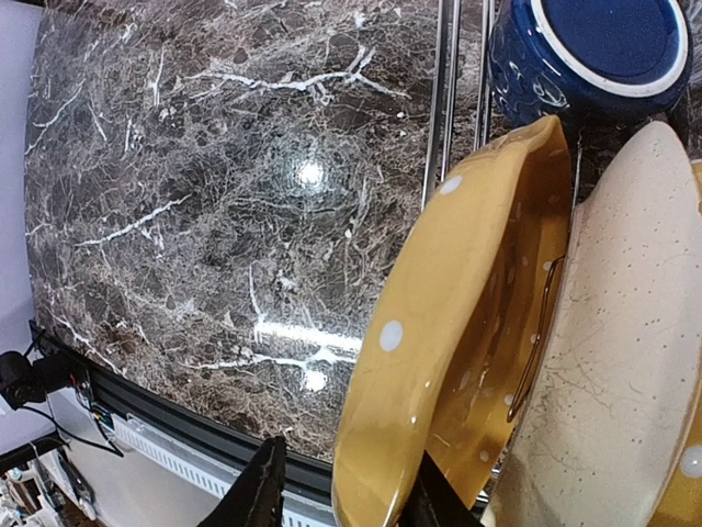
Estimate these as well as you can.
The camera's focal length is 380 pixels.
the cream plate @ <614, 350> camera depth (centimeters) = 5.7
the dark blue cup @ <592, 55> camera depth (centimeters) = 9.9
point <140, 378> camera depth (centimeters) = 42.5
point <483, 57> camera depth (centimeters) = 21.4
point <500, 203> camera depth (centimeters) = 7.3
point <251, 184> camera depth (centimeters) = 30.5
